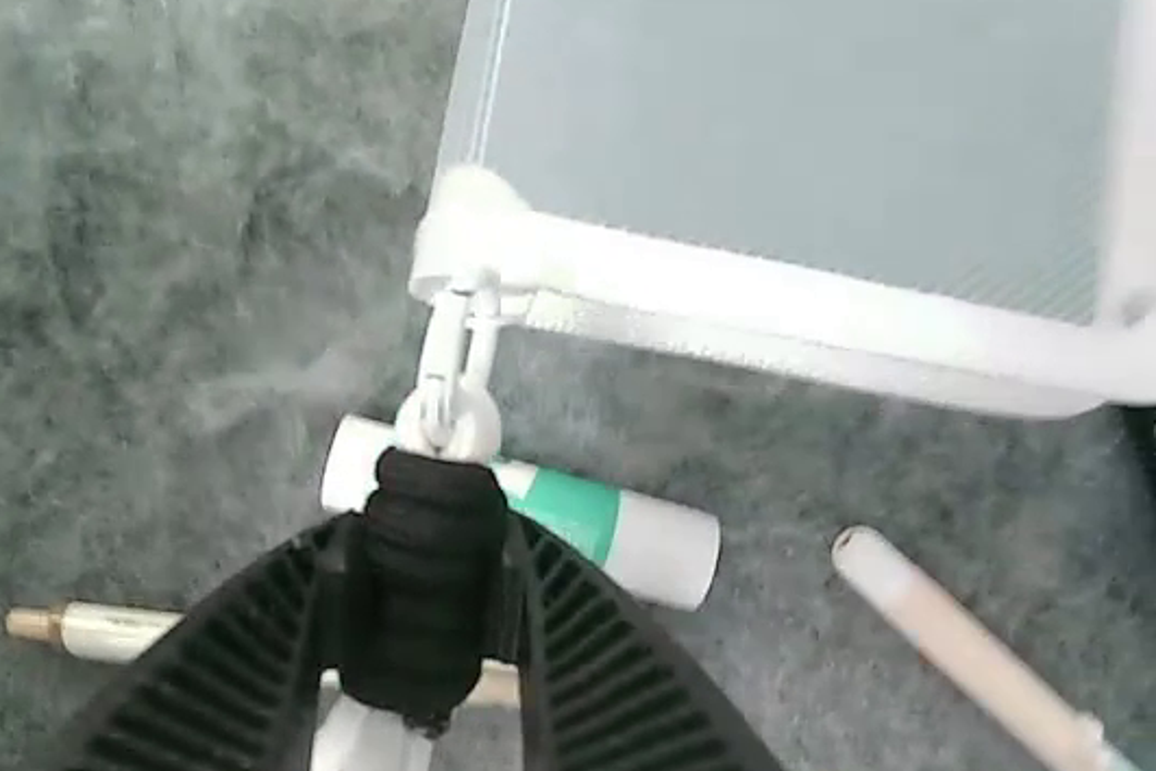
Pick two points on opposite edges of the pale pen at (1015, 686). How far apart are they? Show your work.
Real size ≈ 1.3 cm
Edge pixels: (989, 714), (1031, 670)
Size in the image = √((1031 - 989)² + (714 - 670)²) = 61 px
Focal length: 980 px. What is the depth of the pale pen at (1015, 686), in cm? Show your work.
Depth = focal length × real size / size in the image = 980 × 1.3 / 61 = 20.9 cm
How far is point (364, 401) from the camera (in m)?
0.215
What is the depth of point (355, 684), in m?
0.128
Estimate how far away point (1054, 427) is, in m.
0.212
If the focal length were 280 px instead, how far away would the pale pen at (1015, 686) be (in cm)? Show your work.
Depth = focal length × real size / size in the image = 280 × 1.3 / 61 = 6.0 cm
